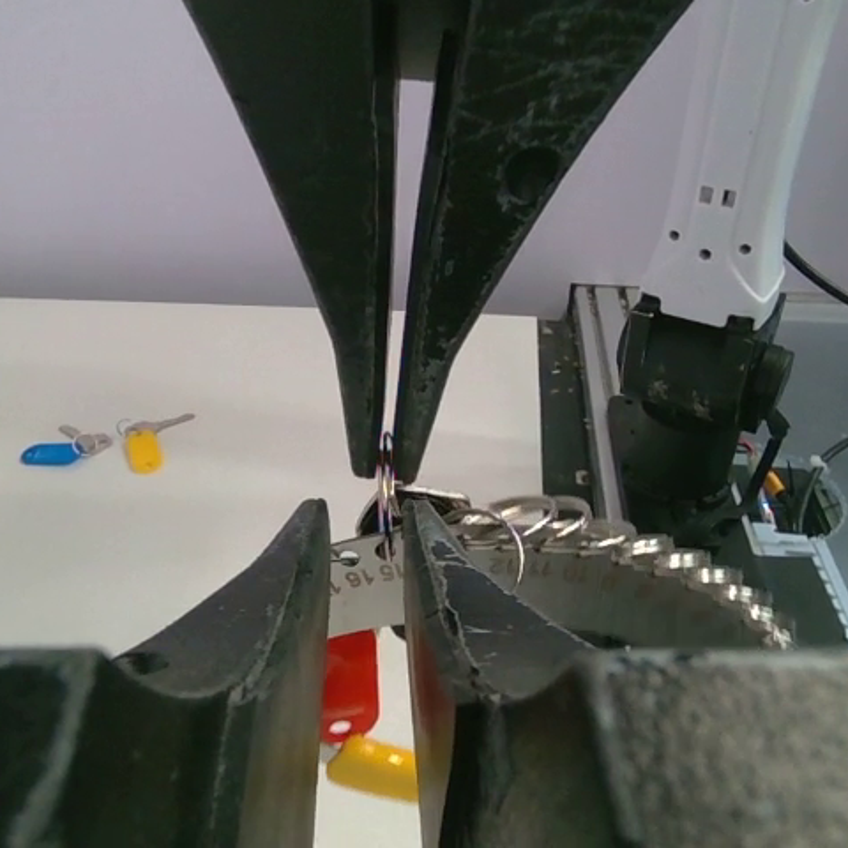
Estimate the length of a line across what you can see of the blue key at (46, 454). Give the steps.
Actual size ≈ 4.4 cm
Opposite edges: (23, 454), (80, 454)
Size in pixels = 80 − 23 = 57 px
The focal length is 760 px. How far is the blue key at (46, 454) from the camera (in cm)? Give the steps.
Depth = focal length × actual size ÷ size in pixels = 760 × 4.4 ÷ 57 = 58.7 cm
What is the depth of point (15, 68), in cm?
72.2
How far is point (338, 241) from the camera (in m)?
0.110
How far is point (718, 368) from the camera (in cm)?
39.7
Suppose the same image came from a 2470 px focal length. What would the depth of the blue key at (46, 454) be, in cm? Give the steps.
Depth = focal length × actual size ÷ size in pixels = 2470 × 4.4 ÷ 57 = 190.7 cm
